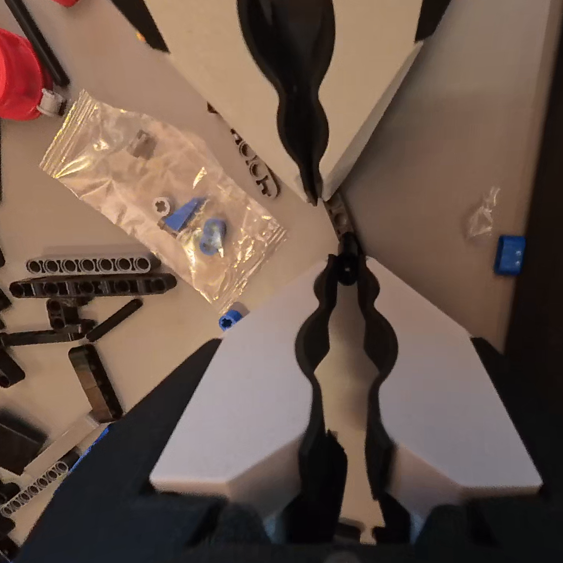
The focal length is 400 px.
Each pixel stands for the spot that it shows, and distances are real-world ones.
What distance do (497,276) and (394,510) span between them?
12.3cm

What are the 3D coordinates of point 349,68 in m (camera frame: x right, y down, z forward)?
(0.017, -0.050, 0.095)

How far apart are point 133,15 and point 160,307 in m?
0.12

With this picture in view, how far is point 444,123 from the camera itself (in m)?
0.14

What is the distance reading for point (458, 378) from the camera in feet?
0.25

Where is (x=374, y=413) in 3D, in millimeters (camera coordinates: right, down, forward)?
(18, 25, 72)

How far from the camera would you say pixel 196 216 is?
17.0cm

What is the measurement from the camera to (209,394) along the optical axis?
0.269 ft

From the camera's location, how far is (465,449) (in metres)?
0.06

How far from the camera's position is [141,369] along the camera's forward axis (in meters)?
0.20

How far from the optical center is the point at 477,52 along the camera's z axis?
131mm

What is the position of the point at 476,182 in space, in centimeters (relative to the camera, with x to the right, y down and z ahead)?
(7.4, -3.7, 14.1)

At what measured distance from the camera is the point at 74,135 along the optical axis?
171 millimetres

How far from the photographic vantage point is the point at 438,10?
82mm
